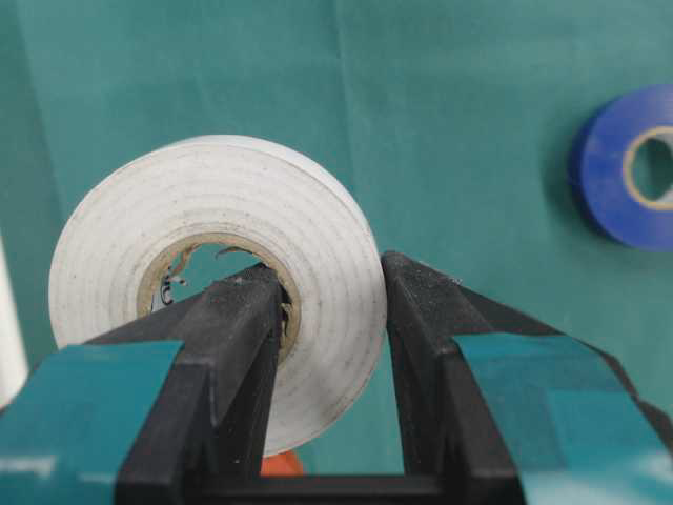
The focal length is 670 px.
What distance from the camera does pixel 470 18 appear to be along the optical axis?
0.313 metres

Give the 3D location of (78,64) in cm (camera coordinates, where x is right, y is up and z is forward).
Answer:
(-11.6, 8.6, 31.2)

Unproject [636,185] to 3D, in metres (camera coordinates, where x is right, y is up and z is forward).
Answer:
(0.149, 0.030, 0.319)

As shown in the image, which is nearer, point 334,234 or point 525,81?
point 334,234

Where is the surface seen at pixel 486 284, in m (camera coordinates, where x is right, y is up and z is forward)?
(0.077, -0.018, 0.324)

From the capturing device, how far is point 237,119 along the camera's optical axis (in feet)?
1.035

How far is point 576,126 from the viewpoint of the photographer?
31.8 cm

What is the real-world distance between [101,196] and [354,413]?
0.731ft

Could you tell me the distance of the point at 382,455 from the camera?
0.330 m

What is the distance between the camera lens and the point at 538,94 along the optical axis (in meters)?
0.317

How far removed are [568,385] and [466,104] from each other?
25.2 centimetres

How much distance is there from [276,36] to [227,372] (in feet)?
0.819

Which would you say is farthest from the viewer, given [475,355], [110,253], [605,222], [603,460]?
[605,222]

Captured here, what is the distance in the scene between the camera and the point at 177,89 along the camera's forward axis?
0.314 metres

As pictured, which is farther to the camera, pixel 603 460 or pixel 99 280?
pixel 99 280

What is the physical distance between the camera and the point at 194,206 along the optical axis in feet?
0.438

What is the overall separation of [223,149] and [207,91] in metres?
0.194

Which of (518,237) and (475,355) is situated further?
(518,237)

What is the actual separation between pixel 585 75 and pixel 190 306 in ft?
0.867

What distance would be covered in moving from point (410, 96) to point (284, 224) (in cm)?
19.8

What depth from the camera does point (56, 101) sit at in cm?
31.3

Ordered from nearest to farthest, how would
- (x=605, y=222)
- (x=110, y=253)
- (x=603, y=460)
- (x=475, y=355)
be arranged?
(x=603, y=460) < (x=475, y=355) < (x=110, y=253) < (x=605, y=222)

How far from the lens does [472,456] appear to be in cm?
7.2
